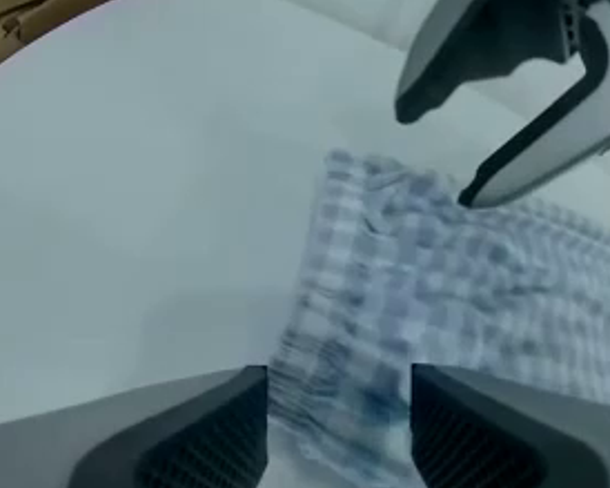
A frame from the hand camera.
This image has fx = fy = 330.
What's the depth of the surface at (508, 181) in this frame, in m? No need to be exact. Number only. 0.12
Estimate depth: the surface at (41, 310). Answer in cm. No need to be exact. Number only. 11
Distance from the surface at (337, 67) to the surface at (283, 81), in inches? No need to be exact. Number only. 3
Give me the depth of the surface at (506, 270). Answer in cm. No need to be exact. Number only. 20
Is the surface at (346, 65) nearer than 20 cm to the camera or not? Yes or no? No.
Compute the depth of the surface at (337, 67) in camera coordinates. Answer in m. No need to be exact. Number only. 0.29
